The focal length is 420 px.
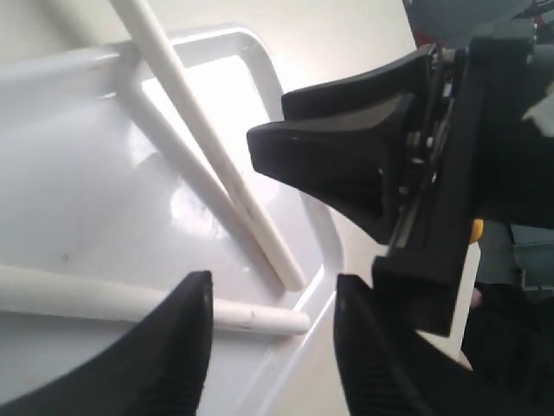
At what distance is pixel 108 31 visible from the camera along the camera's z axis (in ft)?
0.730

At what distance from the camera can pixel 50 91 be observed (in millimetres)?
186

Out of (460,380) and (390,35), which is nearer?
(460,380)

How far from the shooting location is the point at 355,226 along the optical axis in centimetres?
40.5

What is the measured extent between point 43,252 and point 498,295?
3.184ft

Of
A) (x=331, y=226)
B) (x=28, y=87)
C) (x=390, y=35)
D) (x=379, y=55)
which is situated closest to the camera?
(x=28, y=87)

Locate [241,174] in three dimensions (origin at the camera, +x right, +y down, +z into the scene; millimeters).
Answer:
(-22, -9, 266)

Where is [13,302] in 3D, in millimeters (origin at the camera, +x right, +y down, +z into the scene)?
(-95, 41, 156)

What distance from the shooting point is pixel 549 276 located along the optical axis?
333.4cm

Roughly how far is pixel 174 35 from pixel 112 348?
8.76 inches

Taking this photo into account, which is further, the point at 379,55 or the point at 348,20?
the point at 379,55

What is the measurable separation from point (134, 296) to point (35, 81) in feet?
0.338

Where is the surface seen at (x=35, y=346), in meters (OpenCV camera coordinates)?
(-0.090, 0.059, 0.162)

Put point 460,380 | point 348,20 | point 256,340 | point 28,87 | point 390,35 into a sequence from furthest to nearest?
point 390,35
point 348,20
point 256,340
point 28,87
point 460,380

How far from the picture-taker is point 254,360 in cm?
25.3

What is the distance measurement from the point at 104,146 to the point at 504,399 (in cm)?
18.9

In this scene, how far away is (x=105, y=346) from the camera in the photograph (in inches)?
7.22

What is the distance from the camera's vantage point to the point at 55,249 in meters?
0.176

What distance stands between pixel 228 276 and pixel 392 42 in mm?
514

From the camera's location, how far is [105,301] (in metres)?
0.188

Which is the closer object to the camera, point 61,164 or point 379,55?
point 61,164

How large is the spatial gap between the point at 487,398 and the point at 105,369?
0.195ft

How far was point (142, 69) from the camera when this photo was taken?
0.233 m
